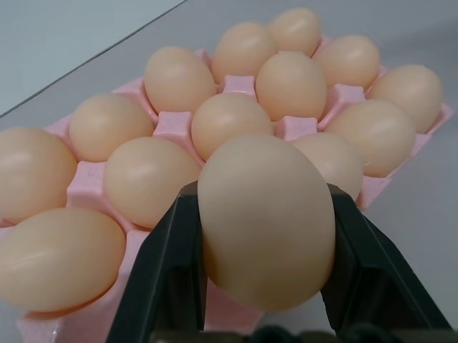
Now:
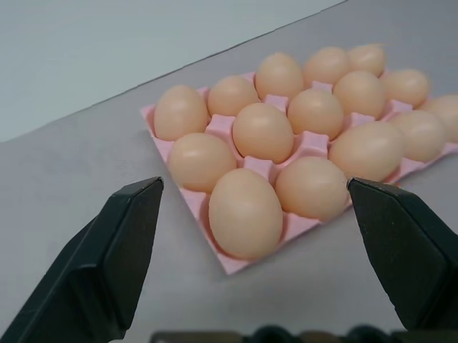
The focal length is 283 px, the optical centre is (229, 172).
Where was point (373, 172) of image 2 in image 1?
hidden
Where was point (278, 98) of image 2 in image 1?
[174, 116]
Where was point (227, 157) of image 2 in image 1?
[97, 240]
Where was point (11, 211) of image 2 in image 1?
out of view
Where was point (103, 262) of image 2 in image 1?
on the gripper
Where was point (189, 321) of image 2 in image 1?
out of view
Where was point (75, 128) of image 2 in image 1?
out of view
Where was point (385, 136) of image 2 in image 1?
[332, 158]
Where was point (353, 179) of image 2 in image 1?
on the gripper
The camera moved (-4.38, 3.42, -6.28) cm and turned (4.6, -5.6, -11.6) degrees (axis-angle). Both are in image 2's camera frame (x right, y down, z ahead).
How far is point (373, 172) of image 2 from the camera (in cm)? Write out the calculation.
Same point in image 1: hidden, so can't triangulate
Depth ≈ 16.7 cm
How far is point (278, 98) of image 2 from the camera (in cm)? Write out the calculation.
Same point in image 1: (174, 116)
Lens distortion: small
With the camera's turn undone = (174, 116) rotated by (-4.6, 5.6, 11.6) degrees = (212, 133)
Disparity in x = 212 - 278 = -66 px
Pixels from centre = 212 - 229 = -17 px
Depth = (focal length * move right - pixels from centre * move ahead) / disparity = (283 * (-4.38) - (-17) * (-6.28)) / (-66) = (-1239.54 - 106.76) / (-66) = -1346.3 / (-66) = 20.4 cm
